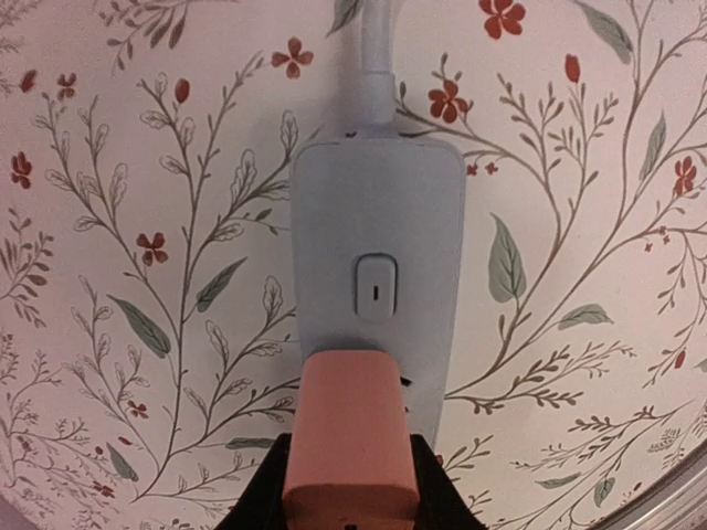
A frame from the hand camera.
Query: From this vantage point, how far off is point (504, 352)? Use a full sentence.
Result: The range from the camera to point (504, 352) is 0.133 m.
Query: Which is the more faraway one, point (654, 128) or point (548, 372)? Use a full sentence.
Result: Depth comparison of point (654, 128) and point (548, 372): the farther is point (548, 372).
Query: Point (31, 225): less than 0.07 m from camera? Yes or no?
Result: no
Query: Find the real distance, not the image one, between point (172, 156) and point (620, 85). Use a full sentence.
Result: The actual distance between point (172, 156) and point (620, 85) is close to 0.158 m.
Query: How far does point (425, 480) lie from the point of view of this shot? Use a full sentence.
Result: Judging by eye, point (425, 480) is 0.070 m from the camera.
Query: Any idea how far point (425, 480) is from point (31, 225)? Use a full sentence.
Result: The direct distance between point (425, 480) and point (31, 225) works out to 0.179 m.
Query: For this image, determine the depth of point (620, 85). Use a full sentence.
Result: Judging by eye, point (620, 85) is 0.099 m from the camera.
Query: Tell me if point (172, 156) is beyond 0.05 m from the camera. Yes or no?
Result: yes
